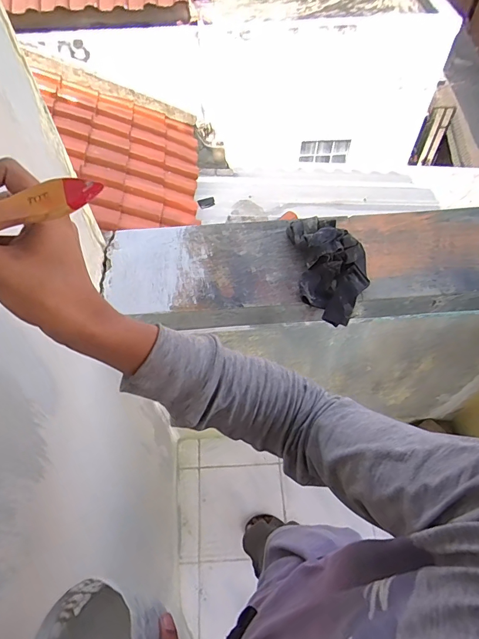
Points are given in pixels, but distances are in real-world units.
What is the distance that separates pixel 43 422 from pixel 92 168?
2.454 metres

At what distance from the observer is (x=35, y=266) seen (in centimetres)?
25.5

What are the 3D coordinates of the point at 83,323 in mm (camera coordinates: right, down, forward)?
(-112, 3, 276)

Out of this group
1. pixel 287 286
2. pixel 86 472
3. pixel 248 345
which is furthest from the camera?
pixel 248 345

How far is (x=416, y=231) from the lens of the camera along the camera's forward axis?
0.813 m

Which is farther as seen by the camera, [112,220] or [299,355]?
[112,220]

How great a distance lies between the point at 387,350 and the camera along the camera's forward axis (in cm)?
103.5

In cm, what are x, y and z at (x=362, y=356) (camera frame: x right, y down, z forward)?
(32.4, 9.7, 101.8)

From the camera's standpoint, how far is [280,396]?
35.0 centimetres

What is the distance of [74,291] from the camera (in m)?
0.268

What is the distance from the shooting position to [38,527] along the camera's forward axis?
1.469ft

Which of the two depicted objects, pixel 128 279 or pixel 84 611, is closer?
pixel 84 611

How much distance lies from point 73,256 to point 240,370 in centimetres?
16.3

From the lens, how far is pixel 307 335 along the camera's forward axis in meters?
0.934

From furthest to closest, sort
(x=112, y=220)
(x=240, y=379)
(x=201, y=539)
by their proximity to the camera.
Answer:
(x=112, y=220), (x=201, y=539), (x=240, y=379)

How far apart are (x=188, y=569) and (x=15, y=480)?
1070mm

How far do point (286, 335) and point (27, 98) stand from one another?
2.174ft

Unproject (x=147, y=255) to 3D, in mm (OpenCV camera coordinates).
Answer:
(-189, -130, 789)

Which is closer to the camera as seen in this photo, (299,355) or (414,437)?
(414,437)

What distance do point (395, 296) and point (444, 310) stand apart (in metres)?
0.126

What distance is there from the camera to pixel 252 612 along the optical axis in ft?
1.475

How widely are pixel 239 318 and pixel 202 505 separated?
3.027 feet

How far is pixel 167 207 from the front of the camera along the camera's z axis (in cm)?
261.2
